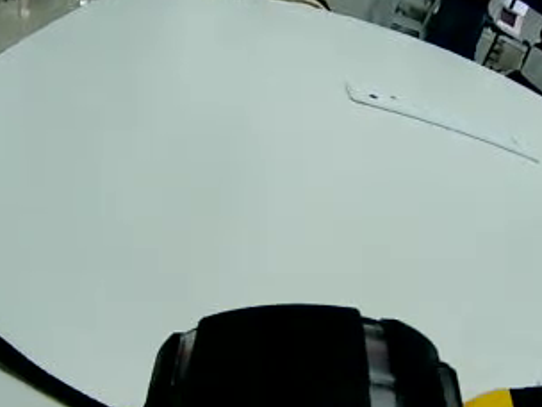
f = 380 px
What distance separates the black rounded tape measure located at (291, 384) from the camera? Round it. About 7 centimetres
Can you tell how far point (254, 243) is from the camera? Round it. About 21 centimetres
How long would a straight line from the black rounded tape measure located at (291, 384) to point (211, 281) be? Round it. About 12 centimetres
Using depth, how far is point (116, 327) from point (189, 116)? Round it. About 19 centimetres
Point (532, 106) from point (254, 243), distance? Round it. About 88 centimetres
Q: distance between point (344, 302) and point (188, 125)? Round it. About 18 centimetres
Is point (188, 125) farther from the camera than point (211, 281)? Yes
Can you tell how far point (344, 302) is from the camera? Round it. About 19 centimetres
